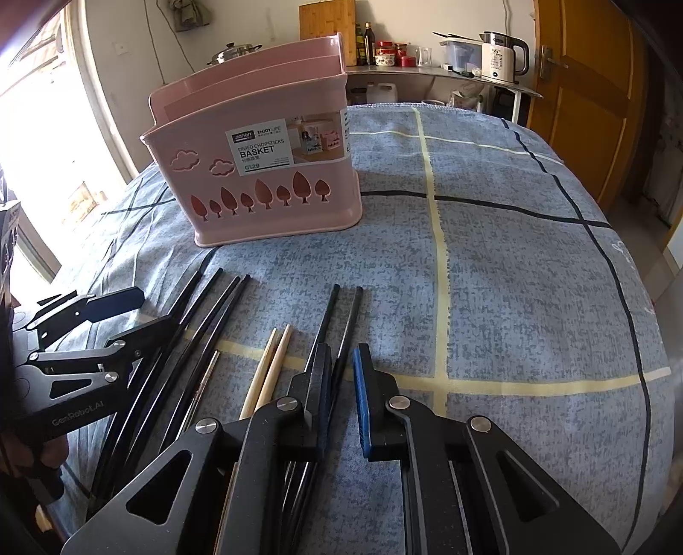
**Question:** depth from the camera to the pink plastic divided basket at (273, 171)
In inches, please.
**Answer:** Its depth is about 6.1 inches.

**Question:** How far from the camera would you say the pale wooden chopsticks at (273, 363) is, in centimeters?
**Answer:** The camera is 12.6 centimeters from the pale wooden chopsticks at (273, 363).

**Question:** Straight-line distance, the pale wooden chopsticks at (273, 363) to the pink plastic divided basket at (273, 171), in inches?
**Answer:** approx 4.6 inches

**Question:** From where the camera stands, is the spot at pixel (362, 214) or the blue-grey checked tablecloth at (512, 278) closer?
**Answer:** The blue-grey checked tablecloth at (512, 278).

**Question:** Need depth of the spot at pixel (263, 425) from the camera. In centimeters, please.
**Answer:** 6.4 centimeters.

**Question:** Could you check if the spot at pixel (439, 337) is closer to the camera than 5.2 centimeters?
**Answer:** No

